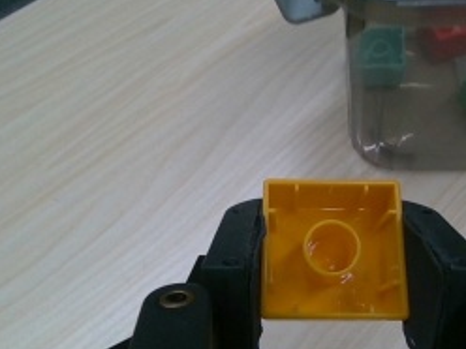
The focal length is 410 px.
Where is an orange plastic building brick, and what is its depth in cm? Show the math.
Pixel: (333, 246)
Opposite edges: (334, 181), (334, 318)
Size in pixels = 318 − 181 = 137 px
Physical size ≈ 3.2 cm
Distance = focal length × physical size / size in pixels = 410 × 3.2 / 137 = 9.6 cm
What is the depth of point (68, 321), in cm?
22.3
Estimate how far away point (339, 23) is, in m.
0.312
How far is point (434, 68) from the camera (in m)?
0.161
